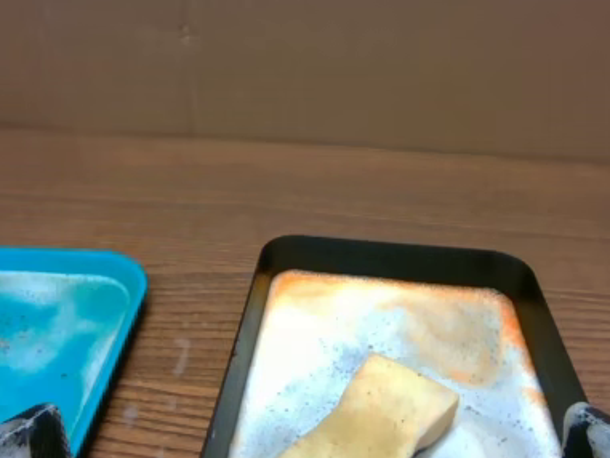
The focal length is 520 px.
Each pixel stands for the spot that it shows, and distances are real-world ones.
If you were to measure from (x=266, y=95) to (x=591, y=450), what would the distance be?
549mm

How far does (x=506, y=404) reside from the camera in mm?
294

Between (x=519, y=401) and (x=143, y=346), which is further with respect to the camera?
(x=143, y=346)

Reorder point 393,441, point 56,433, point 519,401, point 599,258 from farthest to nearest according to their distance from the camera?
point 599,258 > point 519,401 > point 393,441 > point 56,433

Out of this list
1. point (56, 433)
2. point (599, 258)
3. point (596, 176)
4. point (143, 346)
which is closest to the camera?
point (56, 433)

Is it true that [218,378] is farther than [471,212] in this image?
No

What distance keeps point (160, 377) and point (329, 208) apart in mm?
238

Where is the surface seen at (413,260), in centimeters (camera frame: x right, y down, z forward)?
(7.9, 2.3, 37.5)

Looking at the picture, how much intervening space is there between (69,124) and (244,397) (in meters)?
0.483

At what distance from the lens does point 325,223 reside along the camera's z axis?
474 millimetres

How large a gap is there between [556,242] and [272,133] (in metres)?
0.332

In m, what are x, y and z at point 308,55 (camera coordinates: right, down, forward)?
(0.004, -0.186, 0.562)

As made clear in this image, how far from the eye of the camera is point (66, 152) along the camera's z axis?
585 millimetres

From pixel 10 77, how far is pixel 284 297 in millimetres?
468

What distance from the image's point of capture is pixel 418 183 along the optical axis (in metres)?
0.546

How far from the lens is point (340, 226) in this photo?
1.540 ft

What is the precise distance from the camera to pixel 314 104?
59.4 cm

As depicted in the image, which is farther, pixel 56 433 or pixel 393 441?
pixel 393 441

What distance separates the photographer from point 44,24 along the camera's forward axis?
57.1cm

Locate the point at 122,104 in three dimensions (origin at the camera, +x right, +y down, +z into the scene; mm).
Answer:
(-214, -146, 617)

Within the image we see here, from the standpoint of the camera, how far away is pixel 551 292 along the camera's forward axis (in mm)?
397

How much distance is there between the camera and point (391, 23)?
536mm

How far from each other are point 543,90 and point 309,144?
265 millimetres
